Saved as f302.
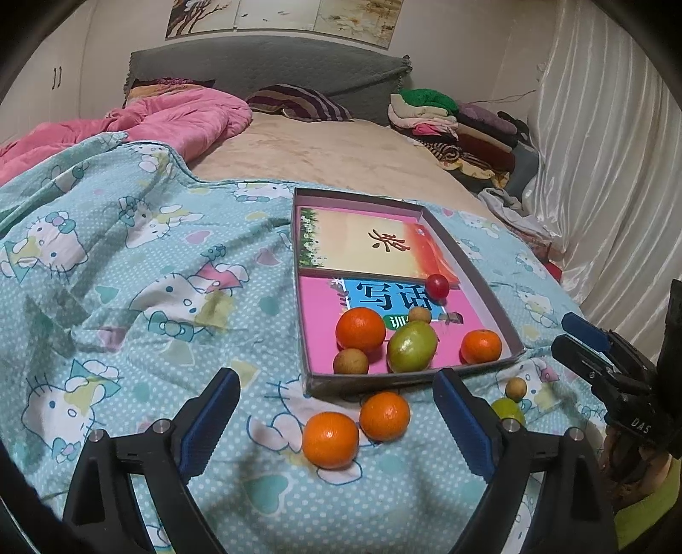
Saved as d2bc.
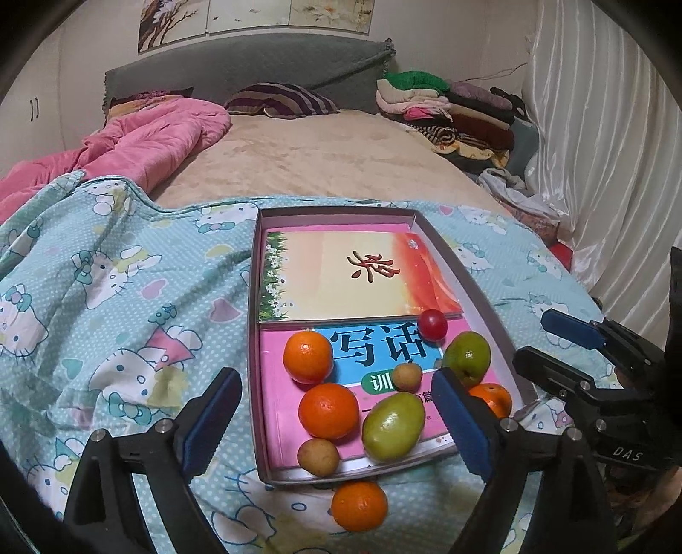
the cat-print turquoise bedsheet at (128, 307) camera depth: 21.1 cm
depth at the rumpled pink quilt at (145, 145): 40.0 cm
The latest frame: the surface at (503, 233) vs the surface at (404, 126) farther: the surface at (404, 126)
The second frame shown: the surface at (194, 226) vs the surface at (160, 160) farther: the surface at (160, 160)
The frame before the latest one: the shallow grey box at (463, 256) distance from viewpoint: 33.5 cm
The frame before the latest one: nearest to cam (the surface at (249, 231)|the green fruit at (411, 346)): the green fruit at (411, 346)
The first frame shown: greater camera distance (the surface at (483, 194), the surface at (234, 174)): the surface at (483, 194)
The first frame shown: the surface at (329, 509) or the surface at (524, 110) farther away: the surface at (524, 110)
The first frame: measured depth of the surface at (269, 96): 112.9 cm
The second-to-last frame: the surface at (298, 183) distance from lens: 44.3 cm
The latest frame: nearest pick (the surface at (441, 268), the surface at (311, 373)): the surface at (311, 373)
